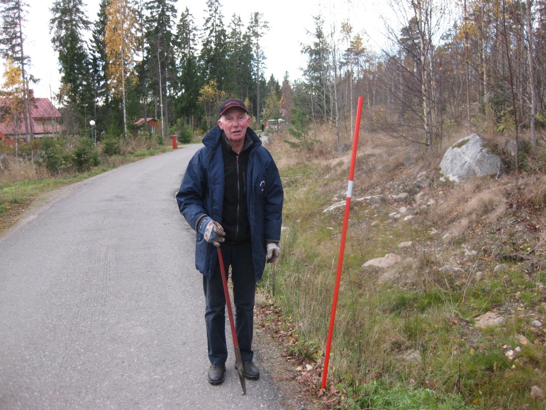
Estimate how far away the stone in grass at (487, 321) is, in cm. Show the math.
Endpoints: (475, 322), (503, 317)
Actual size ~ 30.0 cm
Size in pixels = sqrt((503 - 475)**2 + (322 - 317)**2) = 28 px
Focal length ~ 440 px
Depth = focal length * actual size / size in pixels = 440 * 30.0 / 28 = 471.4 cm
